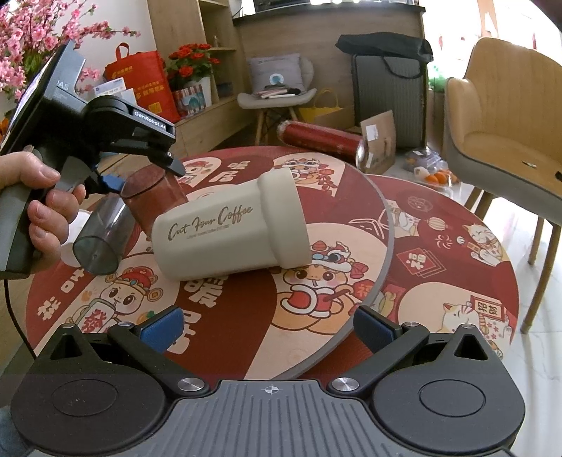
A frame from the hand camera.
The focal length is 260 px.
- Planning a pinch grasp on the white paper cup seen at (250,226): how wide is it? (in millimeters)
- 71 mm
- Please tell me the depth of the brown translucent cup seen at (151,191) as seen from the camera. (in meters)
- 0.236 m
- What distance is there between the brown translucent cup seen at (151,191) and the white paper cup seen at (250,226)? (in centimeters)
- 11.6 cm
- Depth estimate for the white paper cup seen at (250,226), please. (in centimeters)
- 20.0 cm
